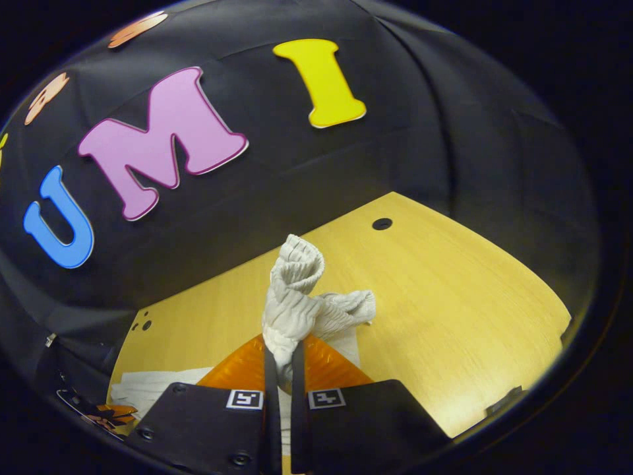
The distance between the lens and the spot at (419,365) is 15.8 cm.
Of the spot at (429,328) and the spot at (161,272), the one sitting further away is the spot at (161,272).
A string stretched from the spot at (432,216) to the spot at (419,365) would measure 31.5 cm.
The distance between the lens and the spot at (183,175) is 38.0 cm.
The spot at (426,299) sits 23.0 cm from the camera.
The Euclidean distance from the spot at (183,175) to the spot at (105,292) measures 56.5 cm.
